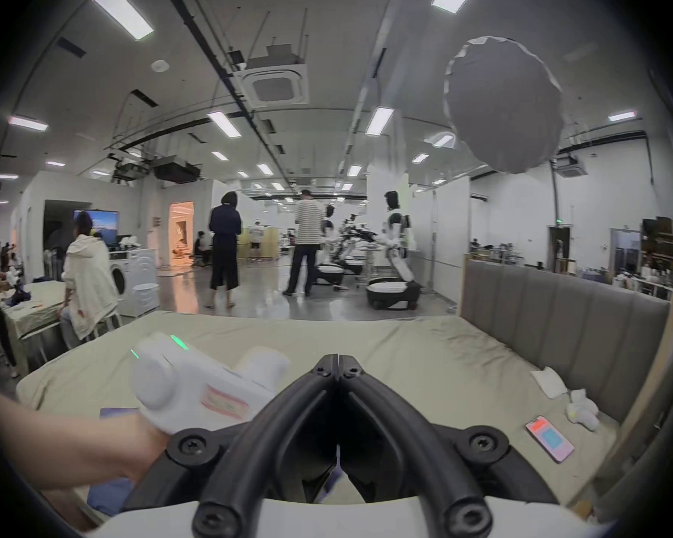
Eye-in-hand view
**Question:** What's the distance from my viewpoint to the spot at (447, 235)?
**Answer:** 2.89 m

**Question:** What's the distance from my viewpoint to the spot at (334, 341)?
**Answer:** 0.90 m

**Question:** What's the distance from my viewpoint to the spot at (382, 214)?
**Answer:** 6.18 m

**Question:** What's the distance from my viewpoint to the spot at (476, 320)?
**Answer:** 0.96 m

